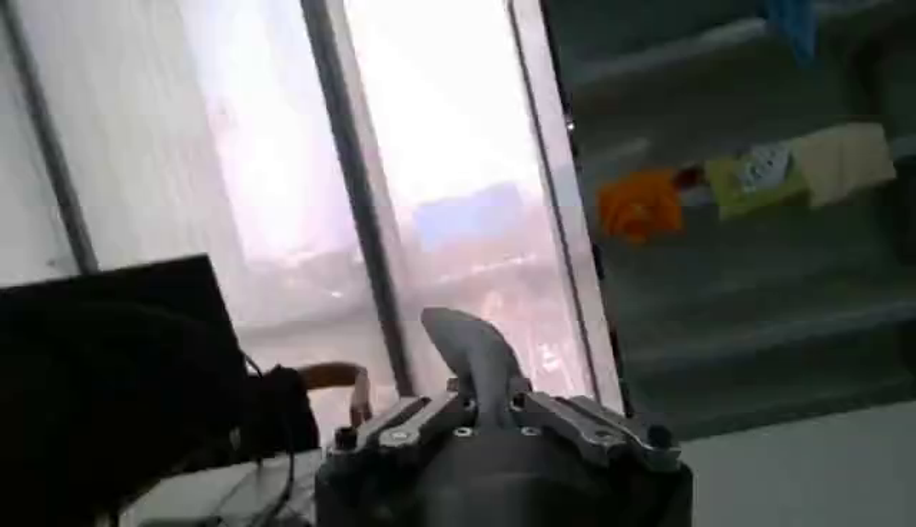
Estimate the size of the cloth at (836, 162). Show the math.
Real size: about 18.9 cm
Edges: (804, 174), (887, 144)
Size in pixels = sqrt((887 - 804)^2 + (174 - 144)^2) = 88 px
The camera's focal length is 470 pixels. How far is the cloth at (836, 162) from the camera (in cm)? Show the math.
Depth = focal length * real size / size in pixels = 470 * 18.9 / 88 = 100.9 cm
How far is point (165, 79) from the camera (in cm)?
182.1
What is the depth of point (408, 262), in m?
1.790
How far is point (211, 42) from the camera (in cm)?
178.5
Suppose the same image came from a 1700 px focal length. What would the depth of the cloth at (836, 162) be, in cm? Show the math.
Depth = focal length * real size / size in pixels = 1700 * 18.9 / 88 = 365.1 cm
